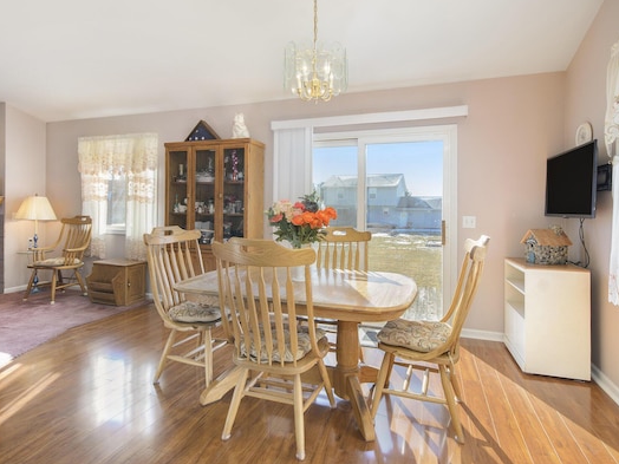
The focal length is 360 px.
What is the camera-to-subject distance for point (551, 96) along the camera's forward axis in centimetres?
312

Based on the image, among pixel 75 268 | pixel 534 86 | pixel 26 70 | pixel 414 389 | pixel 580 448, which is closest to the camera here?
pixel 580 448

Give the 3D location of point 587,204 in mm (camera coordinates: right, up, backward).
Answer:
(1861, 181, -2411)

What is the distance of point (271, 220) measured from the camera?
2161 millimetres

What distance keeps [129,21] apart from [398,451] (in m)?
3.64

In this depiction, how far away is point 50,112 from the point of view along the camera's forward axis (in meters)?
5.00

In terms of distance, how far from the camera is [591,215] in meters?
2.37

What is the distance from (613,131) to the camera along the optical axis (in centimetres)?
206

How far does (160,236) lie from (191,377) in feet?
3.20

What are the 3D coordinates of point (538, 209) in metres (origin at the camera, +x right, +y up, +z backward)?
(2.00, 0.20, -3.15)

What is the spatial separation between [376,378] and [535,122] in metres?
2.61

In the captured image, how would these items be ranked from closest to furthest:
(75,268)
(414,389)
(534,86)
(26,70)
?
(414,389) < (534,86) < (26,70) < (75,268)

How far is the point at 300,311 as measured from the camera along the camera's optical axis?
1.79 meters

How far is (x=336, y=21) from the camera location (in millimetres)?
2810

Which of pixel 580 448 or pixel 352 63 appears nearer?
pixel 580 448

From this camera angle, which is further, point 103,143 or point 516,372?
point 103,143

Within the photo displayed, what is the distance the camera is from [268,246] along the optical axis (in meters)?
1.55

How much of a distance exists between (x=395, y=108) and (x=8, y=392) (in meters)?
3.71

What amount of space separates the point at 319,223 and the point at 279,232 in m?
0.28

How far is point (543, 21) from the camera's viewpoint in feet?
8.78

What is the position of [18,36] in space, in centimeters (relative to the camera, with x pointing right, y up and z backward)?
(-268, 181, -335)

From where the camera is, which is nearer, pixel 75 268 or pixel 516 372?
pixel 516 372

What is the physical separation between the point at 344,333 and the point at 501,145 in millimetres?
2363
